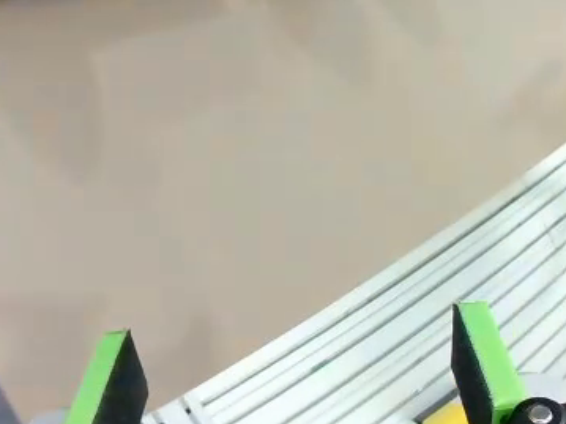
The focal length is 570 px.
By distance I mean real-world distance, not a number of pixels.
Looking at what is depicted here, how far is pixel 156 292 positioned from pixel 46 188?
0.364 ft

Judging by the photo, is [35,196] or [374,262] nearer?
[35,196]

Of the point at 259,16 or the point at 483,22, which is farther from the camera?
the point at 483,22

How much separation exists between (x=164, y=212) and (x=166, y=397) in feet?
0.453

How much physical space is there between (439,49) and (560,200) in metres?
0.326

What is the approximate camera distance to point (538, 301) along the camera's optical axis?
67.3 centimetres

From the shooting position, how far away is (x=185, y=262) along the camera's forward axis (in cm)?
41.8

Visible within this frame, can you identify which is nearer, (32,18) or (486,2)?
(32,18)

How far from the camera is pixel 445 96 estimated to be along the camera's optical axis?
0.505 meters

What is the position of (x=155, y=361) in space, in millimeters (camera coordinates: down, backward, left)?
(110, -401, 93)

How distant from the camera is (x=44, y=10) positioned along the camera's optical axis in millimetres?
406

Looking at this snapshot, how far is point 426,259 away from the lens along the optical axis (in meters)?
0.631

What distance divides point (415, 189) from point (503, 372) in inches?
15.00

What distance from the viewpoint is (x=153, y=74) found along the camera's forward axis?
427 millimetres

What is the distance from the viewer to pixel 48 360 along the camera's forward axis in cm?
37.9

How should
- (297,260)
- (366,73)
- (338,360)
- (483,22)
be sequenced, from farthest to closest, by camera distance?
(338,360)
(483,22)
(366,73)
(297,260)

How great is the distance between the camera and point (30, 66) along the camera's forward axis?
0.399 meters

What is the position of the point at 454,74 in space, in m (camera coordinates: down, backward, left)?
(-0.128, -0.511, -0.162)

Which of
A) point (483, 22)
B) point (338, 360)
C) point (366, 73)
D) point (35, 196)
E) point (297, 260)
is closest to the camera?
point (35, 196)

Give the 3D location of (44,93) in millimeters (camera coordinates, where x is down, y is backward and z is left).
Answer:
(-87, -400, 180)

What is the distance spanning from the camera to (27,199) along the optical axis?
1.275 ft

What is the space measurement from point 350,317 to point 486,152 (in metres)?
0.222

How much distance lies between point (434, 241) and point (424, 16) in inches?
10.11
